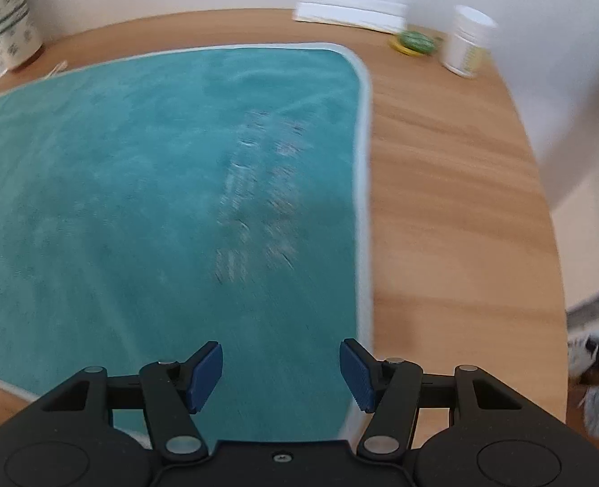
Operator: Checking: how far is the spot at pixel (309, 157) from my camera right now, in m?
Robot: 0.212 m.
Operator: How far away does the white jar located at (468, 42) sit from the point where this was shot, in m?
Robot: 0.226 m.
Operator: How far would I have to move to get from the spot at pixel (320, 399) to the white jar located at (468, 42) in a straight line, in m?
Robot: 0.296 m.
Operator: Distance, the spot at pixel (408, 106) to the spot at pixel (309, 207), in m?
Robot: 0.128 m.
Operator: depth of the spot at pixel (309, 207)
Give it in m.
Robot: 0.197 m.
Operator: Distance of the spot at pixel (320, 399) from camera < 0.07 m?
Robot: No.
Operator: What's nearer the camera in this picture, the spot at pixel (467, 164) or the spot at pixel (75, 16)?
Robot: The spot at pixel (467, 164).
